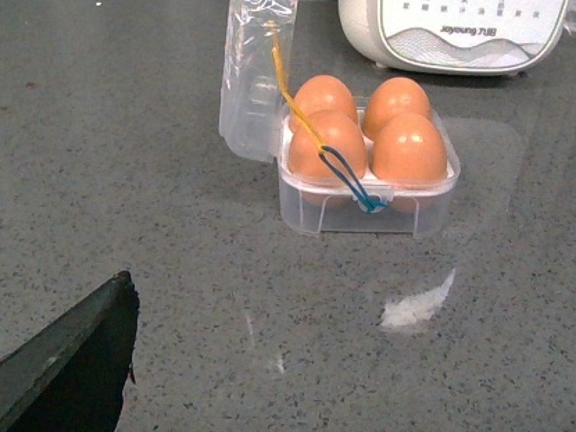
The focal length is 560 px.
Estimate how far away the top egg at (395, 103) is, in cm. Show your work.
Actual size ≈ 3.8 cm
Opposite edges: (365, 115), (424, 93)
Size in the image = √((424 - 365)² + (115 - 93)²) = 63 px
Depth = focal length × actual size / size in the image = 560 × 3.8 / 63 = 33.8 cm
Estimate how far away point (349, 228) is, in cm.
30.7
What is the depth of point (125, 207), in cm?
32.2
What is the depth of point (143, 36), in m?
0.579
